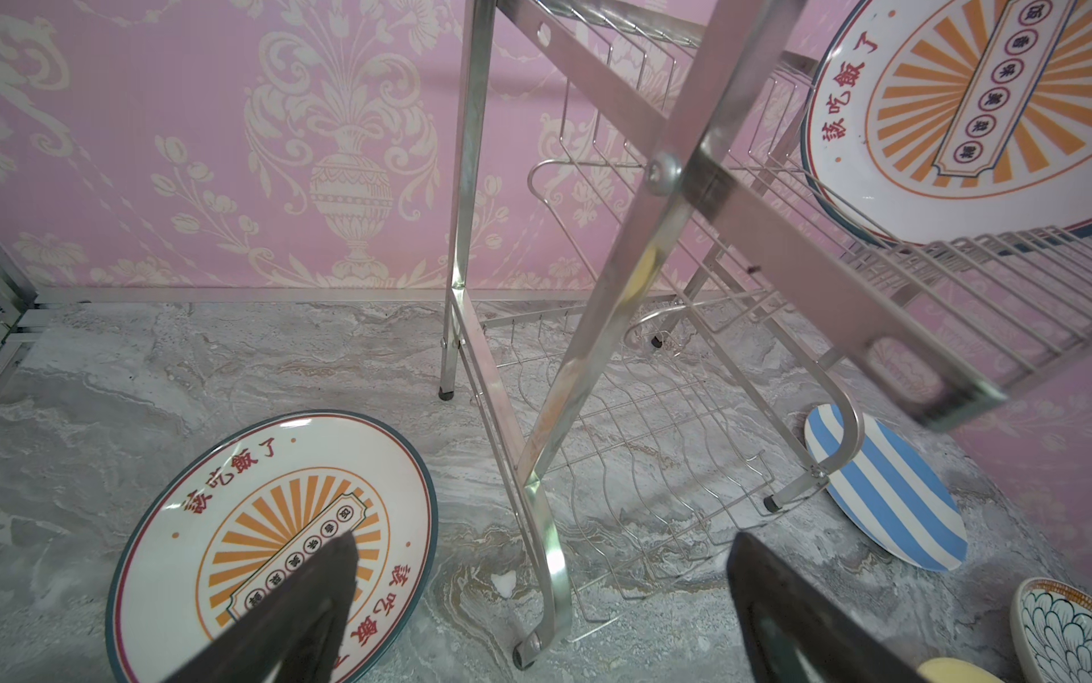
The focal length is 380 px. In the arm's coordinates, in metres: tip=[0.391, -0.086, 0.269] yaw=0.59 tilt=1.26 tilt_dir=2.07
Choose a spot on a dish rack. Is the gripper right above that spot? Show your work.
Dish rack: at (669, 414)
Where the gripper would land: (447, 674)
Gap right in the picture ≈ 0.233 m
Gap up in the picture ≈ 0.241 m
Picture right, in the arm's axes = (cos(yaw), sin(yaw)) = (cos(0.59), sin(0.59)) = (0.831, 0.556)
Picture up, in the arm's axes = (-sin(yaw), cos(yaw)) = (-0.556, 0.831)
Move = gap right × picture right + gap up × picture up = 0.233 × (0.831, 0.556) + 0.241 × (-0.556, 0.831) = (0.060, 0.330) m
New position = tip + move = (0.391, -0.086) + (0.060, 0.330) = (0.451, 0.244) m
Distance to move = √(0.060² + 0.330²) = 0.335 m
Lined up (within 0.02 m)? 0.335 ≥ 0.02, so no
